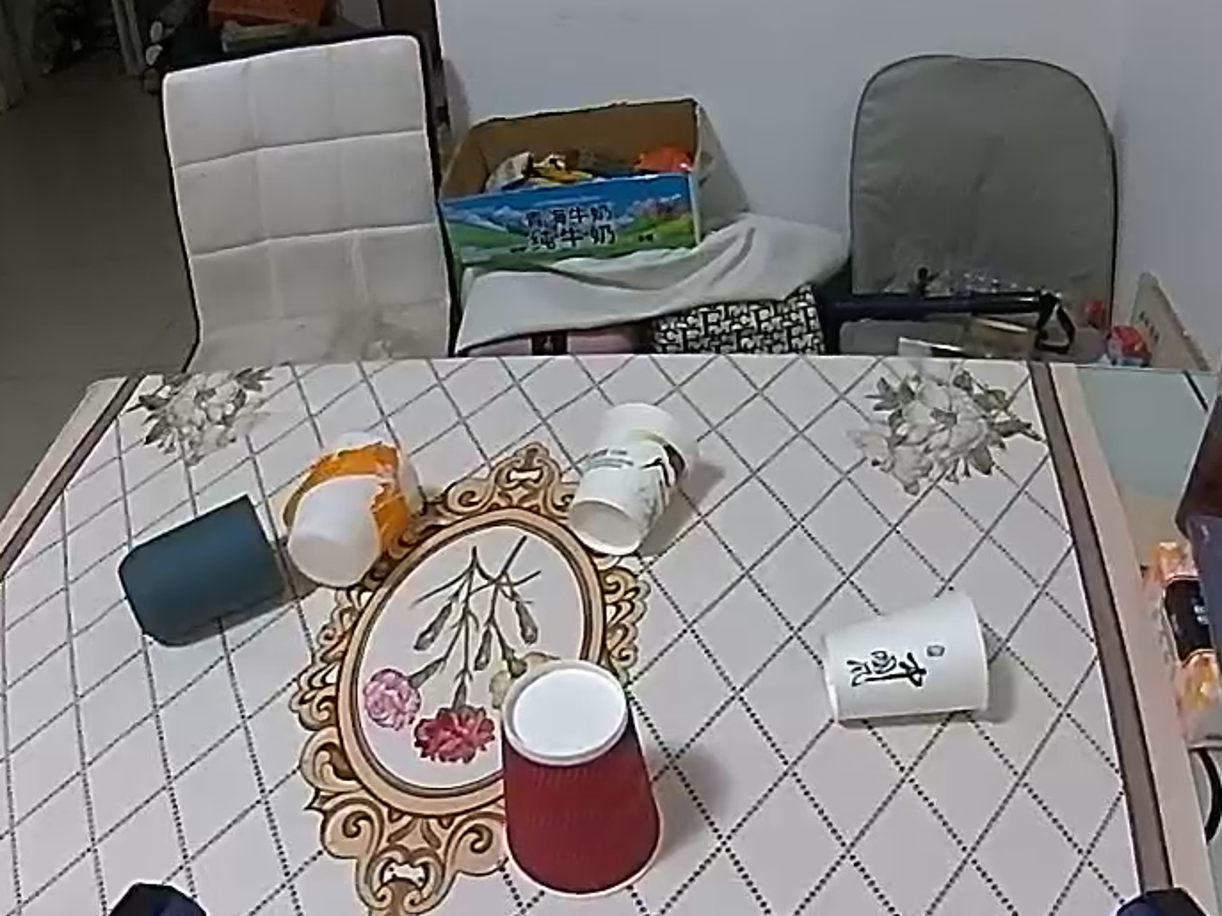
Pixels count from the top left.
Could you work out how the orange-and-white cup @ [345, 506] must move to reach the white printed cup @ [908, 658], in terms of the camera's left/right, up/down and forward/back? Right 332 millimetres, down 90 millimetres, back 103 millimetres.
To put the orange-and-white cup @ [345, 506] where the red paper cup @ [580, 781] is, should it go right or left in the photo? Right.
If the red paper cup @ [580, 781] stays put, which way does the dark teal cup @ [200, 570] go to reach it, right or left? Right.
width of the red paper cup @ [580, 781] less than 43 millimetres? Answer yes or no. No.
